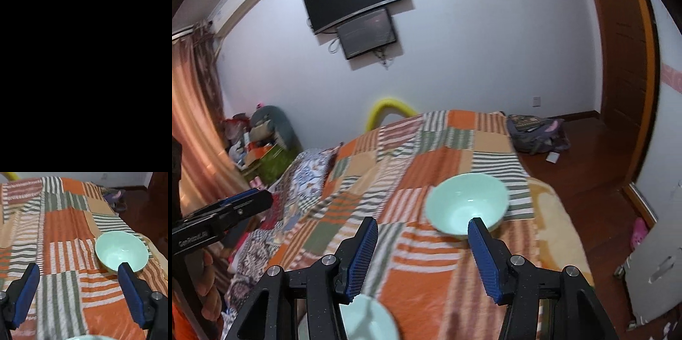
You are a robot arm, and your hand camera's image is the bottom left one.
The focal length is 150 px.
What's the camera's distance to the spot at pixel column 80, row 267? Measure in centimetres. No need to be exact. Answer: about 38 centimetres
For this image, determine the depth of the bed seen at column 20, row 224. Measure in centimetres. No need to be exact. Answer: about 51 centimetres
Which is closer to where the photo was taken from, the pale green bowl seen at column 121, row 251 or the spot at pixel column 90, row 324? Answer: the spot at pixel column 90, row 324
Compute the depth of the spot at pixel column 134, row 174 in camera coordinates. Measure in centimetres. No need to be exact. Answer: about 188 centimetres
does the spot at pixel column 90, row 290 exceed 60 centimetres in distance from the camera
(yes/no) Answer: no
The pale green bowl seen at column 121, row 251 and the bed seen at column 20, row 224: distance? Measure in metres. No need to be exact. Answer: about 0.36 metres
